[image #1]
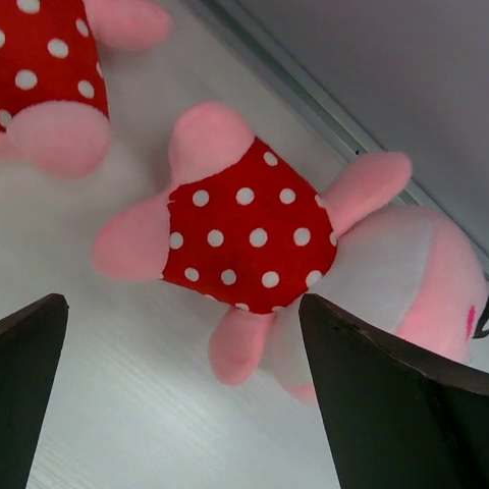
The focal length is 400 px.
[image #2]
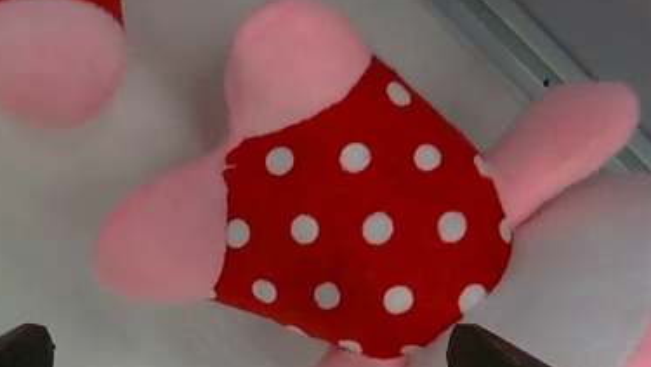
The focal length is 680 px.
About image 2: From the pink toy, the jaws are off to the left as seen in the photo.
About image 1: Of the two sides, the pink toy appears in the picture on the right.
